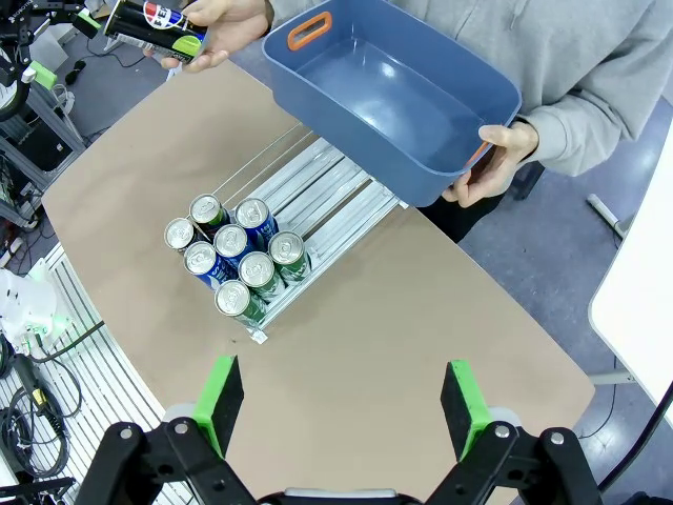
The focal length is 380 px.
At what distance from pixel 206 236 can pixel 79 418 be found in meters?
0.60

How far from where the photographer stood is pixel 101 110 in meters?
1.88

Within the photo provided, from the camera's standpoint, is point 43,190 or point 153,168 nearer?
point 153,168

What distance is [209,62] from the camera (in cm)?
42.4

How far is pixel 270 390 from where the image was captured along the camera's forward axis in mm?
612

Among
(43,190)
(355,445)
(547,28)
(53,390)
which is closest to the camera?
(547,28)

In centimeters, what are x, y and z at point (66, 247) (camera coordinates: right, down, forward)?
(-60.6, -2.9, 70.0)

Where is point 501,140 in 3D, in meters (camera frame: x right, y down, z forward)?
(0.183, -0.133, 0.378)

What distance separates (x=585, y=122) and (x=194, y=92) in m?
0.82

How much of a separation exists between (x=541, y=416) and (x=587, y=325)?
1230 mm

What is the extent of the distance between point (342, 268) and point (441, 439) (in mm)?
347

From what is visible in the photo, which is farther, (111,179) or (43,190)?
(43,190)

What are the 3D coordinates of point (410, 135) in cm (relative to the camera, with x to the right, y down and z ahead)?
(10.0, -16.8, 48.1)

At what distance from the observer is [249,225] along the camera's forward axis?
0.55 metres

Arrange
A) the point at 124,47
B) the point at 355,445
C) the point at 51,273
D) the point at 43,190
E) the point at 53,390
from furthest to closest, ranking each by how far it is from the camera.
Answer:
the point at 124,47 → the point at 43,190 → the point at 51,273 → the point at 53,390 → the point at 355,445

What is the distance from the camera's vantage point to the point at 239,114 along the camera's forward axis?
780 mm

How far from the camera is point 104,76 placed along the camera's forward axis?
1.98 meters

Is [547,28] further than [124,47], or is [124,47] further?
[124,47]

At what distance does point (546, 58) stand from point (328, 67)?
314 mm

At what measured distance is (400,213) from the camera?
69.9 centimetres

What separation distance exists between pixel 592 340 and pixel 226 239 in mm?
1721

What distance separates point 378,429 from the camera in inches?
23.16

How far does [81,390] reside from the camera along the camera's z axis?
735 millimetres
